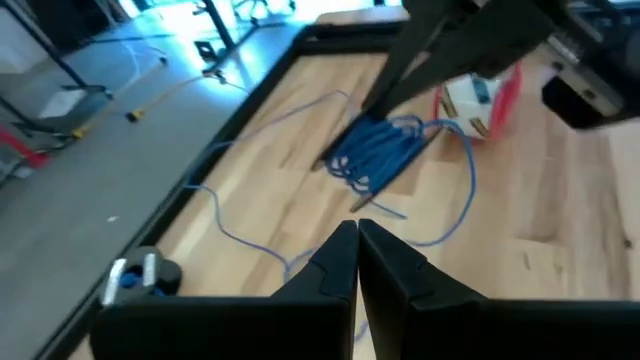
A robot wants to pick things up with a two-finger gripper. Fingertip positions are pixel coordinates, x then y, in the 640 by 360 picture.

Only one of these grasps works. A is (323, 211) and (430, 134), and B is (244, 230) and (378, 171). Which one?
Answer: A

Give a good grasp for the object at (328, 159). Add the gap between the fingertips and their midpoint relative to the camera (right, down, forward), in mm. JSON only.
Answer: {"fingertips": [[319, 204], [436, 141]], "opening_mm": 73, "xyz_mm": [30, -6, 175]}

